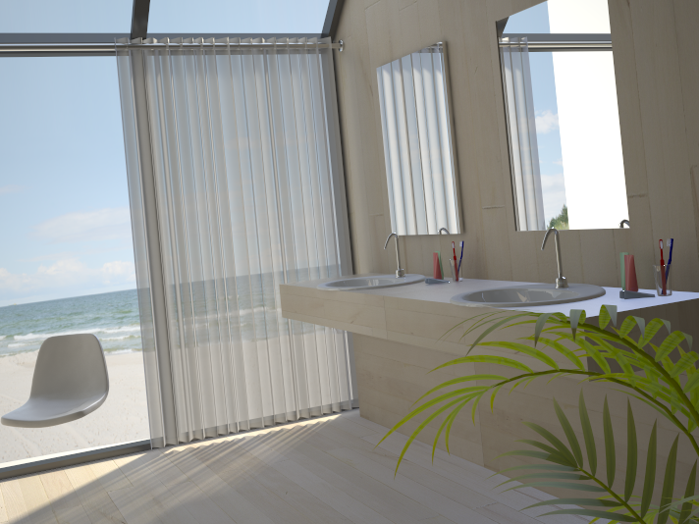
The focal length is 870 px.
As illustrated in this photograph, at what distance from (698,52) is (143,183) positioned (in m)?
2.80

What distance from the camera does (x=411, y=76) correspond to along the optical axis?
4113 millimetres

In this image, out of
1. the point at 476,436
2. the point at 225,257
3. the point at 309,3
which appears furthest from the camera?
the point at 309,3

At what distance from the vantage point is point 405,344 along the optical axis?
4.24m

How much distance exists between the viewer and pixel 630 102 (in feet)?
9.45

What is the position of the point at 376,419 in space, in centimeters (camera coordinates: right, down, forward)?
(14, 82, 464)

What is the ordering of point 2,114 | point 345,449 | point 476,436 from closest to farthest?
point 476,436 < point 345,449 < point 2,114

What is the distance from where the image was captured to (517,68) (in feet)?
11.2

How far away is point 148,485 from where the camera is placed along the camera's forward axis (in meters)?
3.92

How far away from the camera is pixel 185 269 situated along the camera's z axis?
14.7 ft

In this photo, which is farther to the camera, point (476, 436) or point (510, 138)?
point (476, 436)

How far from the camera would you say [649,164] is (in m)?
2.84

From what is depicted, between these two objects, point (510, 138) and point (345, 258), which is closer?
point (510, 138)

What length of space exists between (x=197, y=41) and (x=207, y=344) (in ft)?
5.19

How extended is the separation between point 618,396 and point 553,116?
105 centimetres

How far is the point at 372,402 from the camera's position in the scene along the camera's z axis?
4.66 metres

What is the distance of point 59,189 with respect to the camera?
14.0 m

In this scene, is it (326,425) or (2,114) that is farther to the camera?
(2,114)

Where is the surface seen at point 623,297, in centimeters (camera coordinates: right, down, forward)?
(85, 11, 272)

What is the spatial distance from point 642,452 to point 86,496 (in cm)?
234

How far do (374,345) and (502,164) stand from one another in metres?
1.38

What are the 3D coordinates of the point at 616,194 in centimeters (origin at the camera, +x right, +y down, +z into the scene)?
(92, -23, 300)

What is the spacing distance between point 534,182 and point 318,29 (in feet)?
39.3
